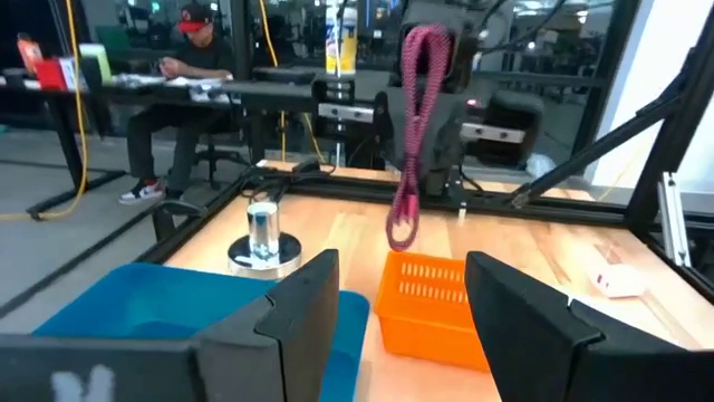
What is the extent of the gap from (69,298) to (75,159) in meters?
1.295

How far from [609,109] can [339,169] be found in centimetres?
306.9

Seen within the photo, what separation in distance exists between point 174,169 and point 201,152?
0.497 meters

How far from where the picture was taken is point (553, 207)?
681 millimetres

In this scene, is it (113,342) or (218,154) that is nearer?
(113,342)

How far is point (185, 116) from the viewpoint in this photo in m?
2.337

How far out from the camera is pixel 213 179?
9.061ft

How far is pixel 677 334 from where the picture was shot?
40.9cm

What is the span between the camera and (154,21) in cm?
289.2

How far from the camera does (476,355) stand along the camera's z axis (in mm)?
331

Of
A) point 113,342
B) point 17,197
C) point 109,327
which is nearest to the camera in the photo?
point 113,342

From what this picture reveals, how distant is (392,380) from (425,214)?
36.2cm

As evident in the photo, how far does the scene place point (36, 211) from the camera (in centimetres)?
216.2

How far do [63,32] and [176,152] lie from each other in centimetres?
164.3

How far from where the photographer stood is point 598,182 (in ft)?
10.445

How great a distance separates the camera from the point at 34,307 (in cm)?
147.4

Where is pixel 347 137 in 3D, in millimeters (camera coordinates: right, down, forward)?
(-12, -62, 333)

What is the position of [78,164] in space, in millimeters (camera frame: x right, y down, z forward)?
(-1906, -272, 2417)

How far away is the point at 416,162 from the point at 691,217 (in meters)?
0.684

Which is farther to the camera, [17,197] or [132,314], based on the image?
[17,197]

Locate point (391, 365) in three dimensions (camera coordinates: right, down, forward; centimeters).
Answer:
(2.9, 15.4, 34.6)

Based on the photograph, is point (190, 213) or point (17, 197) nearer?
point (190, 213)

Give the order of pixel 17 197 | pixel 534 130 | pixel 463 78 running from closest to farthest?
pixel 534 130 → pixel 463 78 → pixel 17 197
